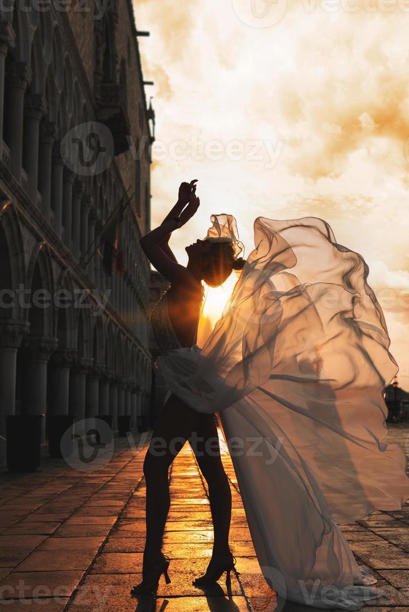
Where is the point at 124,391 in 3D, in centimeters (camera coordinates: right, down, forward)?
(-454, 486, 4128)

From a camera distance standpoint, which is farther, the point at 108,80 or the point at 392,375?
the point at 108,80

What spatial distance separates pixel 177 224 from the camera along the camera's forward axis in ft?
13.9

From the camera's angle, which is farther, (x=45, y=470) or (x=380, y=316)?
(x=45, y=470)

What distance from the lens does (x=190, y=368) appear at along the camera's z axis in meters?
4.00

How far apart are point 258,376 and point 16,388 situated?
16.5 meters

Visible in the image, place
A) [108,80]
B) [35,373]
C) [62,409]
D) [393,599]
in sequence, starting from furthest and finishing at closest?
[108,80], [62,409], [35,373], [393,599]

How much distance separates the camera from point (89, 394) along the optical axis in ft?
91.2

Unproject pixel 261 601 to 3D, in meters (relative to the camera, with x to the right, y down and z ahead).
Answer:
(0.29, 1.48, 3.63)

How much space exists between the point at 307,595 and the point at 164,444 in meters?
1.05

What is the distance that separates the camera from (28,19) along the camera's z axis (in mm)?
15289

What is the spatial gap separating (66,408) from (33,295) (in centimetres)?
440

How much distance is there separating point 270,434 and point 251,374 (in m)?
0.38

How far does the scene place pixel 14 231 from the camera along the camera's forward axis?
1422cm

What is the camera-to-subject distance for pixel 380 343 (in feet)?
13.5

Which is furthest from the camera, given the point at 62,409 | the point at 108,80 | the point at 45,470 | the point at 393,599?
the point at 108,80

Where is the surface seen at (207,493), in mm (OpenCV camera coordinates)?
(33, 2193, 8461)

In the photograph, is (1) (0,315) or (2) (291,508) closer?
(2) (291,508)

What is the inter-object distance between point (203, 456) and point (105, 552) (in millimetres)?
1422

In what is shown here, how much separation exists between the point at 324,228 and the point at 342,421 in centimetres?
114

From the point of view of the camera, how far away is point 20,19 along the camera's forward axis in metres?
14.8

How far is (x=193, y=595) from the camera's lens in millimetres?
3734

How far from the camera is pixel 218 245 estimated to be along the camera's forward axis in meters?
4.20
